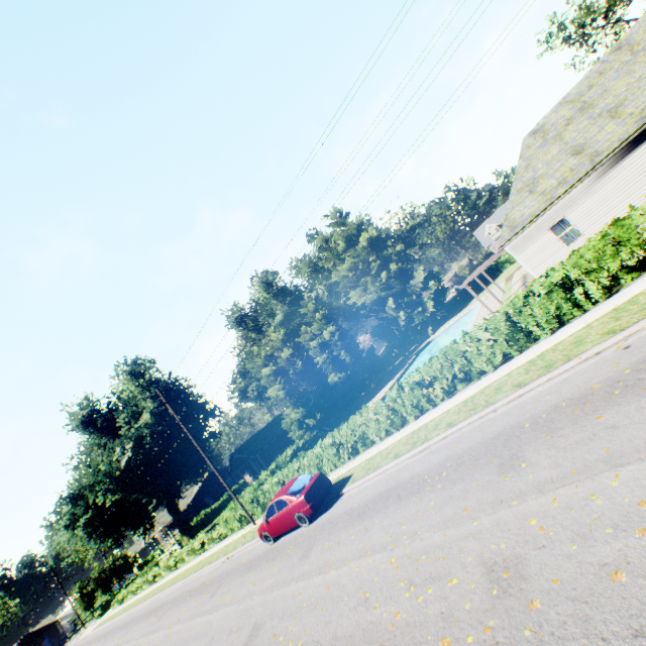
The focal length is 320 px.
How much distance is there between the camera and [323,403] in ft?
113

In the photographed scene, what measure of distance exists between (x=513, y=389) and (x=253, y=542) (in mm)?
16635

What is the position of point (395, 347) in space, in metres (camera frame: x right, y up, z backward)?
(11.23, -3.85, -50.25)

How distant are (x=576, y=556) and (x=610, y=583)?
0.54 metres

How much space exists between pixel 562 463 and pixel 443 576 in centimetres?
292

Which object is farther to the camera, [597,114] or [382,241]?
[382,241]

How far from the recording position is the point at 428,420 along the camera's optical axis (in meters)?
13.4

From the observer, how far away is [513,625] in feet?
13.4

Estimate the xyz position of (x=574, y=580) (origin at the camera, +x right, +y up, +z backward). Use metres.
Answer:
(3.11, -3.18, -3.99)

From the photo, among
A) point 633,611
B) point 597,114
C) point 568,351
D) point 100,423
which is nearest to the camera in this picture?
point 633,611

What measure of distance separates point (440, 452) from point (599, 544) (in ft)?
20.0

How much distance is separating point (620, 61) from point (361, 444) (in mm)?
25189

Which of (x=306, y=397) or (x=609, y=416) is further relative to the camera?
(x=306, y=397)

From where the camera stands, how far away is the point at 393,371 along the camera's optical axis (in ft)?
139

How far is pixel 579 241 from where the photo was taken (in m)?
17.6

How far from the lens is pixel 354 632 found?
6.09 m

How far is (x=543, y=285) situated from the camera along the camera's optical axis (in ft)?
36.7

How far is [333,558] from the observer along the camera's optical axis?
30.6 ft

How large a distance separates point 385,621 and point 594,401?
590cm

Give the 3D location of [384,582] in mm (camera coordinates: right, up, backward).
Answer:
(1265, -5384, -6691)

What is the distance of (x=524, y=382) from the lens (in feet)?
31.8

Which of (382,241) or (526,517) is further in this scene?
(382,241)

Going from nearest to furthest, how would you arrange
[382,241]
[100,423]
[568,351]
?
[568,351], [100,423], [382,241]
